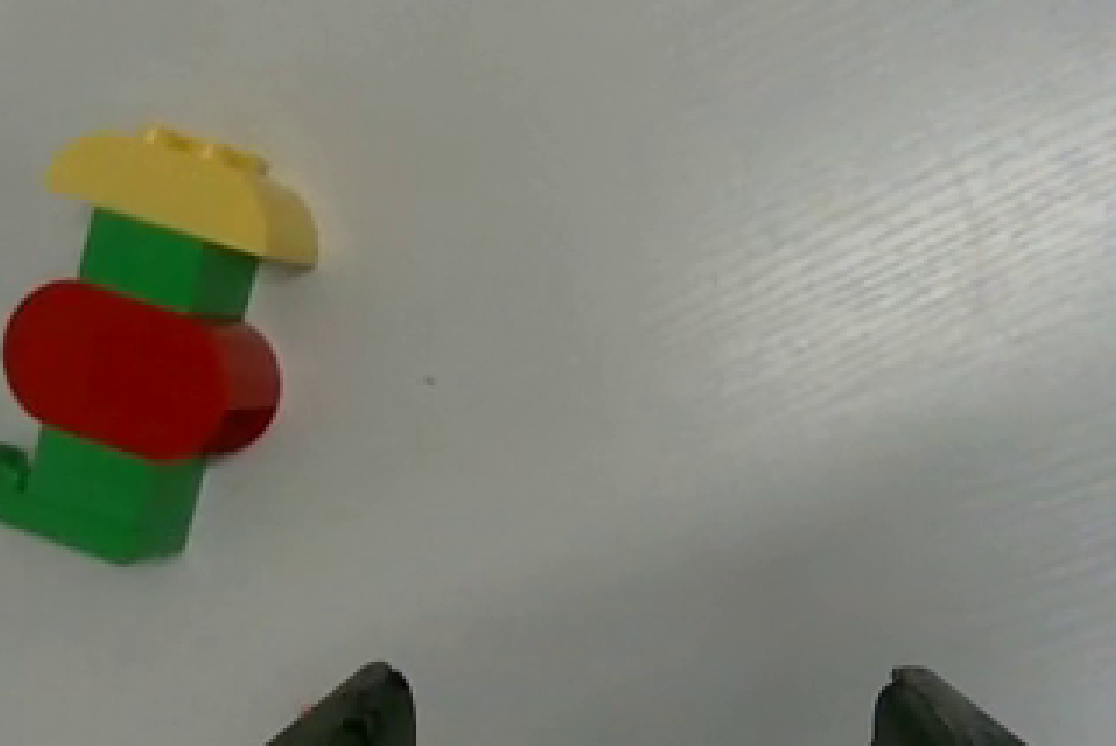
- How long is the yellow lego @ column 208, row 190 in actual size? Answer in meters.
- 0.059 meters.
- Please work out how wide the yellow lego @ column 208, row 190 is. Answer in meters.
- 0.023 meters.
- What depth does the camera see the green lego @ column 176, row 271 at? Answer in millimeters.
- 329 millimeters.
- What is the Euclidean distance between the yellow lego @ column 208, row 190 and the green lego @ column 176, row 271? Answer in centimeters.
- 2.1 centimeters.
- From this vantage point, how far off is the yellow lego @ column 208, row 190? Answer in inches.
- 12.9 inches.
